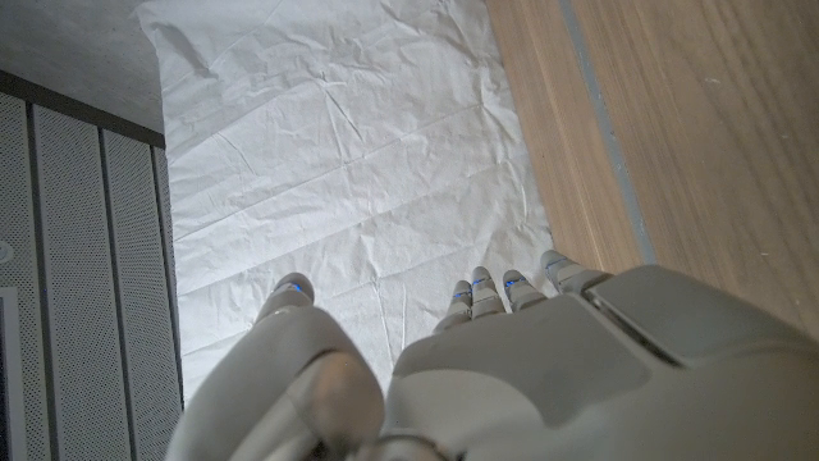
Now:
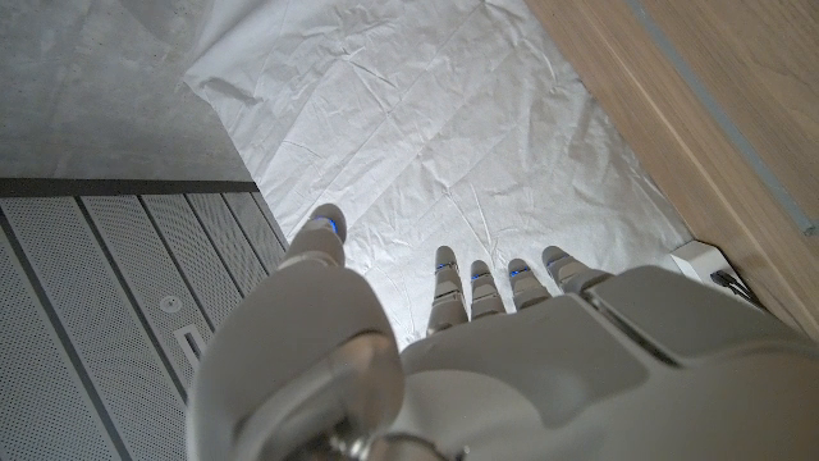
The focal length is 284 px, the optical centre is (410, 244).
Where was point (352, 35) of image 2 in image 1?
[337, 64]
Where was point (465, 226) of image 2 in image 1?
[381, 329]
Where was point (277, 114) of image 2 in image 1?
[225, 101]
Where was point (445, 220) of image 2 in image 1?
[362, 313]
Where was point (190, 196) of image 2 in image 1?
[105, 133]
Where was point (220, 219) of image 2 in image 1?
[134, 174]
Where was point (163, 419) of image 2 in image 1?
out of view
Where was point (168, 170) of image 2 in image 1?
[88, 94]
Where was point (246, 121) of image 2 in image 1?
[188, 89]
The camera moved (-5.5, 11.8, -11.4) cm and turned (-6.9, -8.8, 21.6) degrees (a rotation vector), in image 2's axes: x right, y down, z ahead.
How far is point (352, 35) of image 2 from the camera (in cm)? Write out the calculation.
In image 1: (337, 64)
Lens distortion: small, but non-square pixels can throw off triangulation
Depth by eye: about 70.6 cm
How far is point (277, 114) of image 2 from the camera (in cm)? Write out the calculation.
In image 1: (225, 101)
Lens distortion: small, but non-square pixels can throw off triangulation
Depth by eye: about 85.1 cm
